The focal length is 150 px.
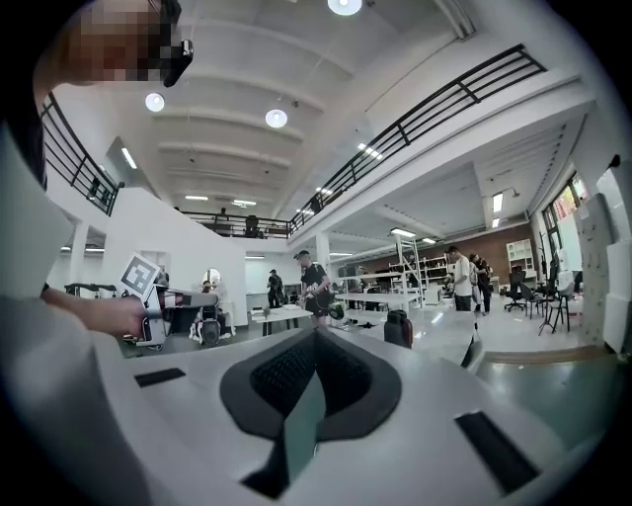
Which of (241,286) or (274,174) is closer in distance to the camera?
(241,286)

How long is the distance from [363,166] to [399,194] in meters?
1.113

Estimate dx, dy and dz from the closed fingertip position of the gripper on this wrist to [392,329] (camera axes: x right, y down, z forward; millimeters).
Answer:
(344, 280, 488)

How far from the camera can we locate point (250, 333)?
2970 mm

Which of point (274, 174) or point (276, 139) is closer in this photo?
point (276, 139)

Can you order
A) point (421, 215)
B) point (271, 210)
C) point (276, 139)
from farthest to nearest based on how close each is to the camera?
point (271, 210) > point (276, 139) > point (421, 215)

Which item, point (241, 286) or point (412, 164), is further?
point (241, 286)

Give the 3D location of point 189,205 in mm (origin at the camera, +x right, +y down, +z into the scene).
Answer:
(-7013, -2768, 6418)

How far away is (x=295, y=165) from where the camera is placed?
5.321m

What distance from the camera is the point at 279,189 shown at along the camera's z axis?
699.8 centimetres

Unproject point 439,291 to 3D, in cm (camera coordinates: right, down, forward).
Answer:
(221.8, 64.0, 223.5)

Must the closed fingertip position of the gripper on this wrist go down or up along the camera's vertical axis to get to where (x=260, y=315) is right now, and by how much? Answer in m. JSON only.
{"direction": "down", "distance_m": 0.628}

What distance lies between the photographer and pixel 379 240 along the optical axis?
5397 millimetres

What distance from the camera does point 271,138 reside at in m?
4.339

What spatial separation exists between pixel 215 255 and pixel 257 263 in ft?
8.239

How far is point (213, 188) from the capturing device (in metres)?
6.155

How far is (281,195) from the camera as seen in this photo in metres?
6.743

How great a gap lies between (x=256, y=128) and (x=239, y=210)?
5.080 metres

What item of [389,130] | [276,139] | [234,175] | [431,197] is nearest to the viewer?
[389,130]

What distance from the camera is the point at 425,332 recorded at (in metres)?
0.766

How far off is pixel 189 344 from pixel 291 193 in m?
5.872

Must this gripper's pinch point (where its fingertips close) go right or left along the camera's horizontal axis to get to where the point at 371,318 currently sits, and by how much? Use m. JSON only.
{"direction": "right", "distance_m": 0.996}

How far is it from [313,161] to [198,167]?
15.882 ft

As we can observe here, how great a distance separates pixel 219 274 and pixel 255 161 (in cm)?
457.0

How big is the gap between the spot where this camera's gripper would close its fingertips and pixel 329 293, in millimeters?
2153

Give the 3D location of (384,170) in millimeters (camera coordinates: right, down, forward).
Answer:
(982, -1256, 1917)

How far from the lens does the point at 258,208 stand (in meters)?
8.214
